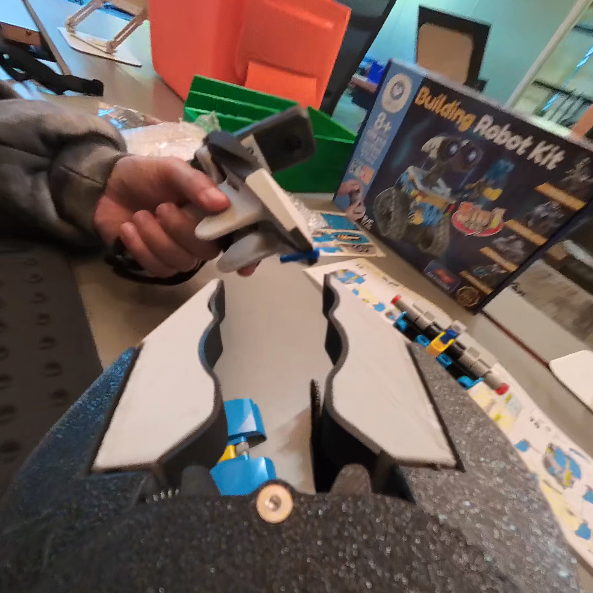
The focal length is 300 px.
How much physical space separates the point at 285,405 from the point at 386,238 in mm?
389

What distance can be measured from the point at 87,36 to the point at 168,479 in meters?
1.222

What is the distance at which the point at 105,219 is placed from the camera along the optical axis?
23.8 cm

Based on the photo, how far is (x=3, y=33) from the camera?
2.363 feet

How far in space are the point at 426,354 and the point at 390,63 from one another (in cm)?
52.1

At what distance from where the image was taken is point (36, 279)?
216 millimetres

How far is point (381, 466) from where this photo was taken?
0.207 ft

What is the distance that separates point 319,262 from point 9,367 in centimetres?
33.7

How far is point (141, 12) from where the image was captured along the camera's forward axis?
829 mm

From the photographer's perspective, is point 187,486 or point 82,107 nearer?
point 187,486

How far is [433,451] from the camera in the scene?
0.064 metres

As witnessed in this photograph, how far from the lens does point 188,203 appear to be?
9.04 inches

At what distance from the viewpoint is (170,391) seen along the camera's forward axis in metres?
0.074

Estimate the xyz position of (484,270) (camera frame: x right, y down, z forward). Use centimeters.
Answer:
(26.1, -3.4, 44.1)

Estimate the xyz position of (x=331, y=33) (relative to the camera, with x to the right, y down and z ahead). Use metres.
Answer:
(0.069, -0.532, 0.648)

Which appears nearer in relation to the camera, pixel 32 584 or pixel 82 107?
pixel 32 584

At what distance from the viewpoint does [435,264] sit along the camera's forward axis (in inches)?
19.24

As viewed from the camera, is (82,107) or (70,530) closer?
(70,530)

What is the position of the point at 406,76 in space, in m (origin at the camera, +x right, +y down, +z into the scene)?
(0.153, -0.308, 0.452)

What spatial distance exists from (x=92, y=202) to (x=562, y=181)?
0.478 m

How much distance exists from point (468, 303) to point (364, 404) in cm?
46.2
